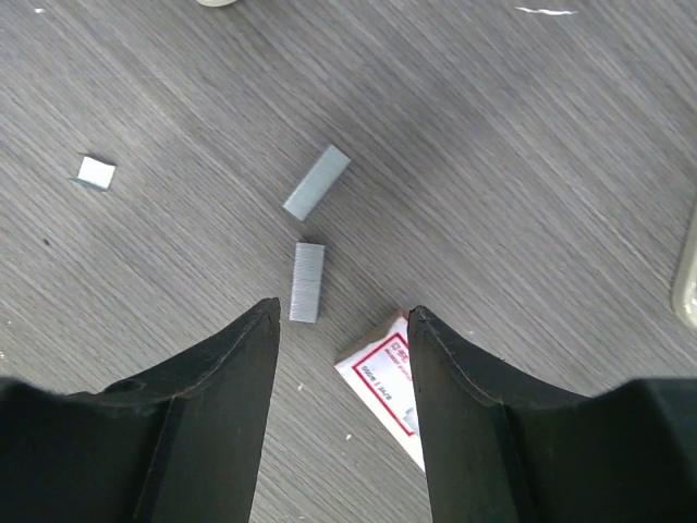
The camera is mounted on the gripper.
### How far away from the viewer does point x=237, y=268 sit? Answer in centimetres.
19.7 centimetres

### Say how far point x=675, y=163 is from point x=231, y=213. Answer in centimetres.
20.3 centimetres

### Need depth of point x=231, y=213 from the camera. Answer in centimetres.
19.4 centimetres

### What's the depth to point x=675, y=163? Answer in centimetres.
19.2 centimetres

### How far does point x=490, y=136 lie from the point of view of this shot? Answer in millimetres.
190 millimetres

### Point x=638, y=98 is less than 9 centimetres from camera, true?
No

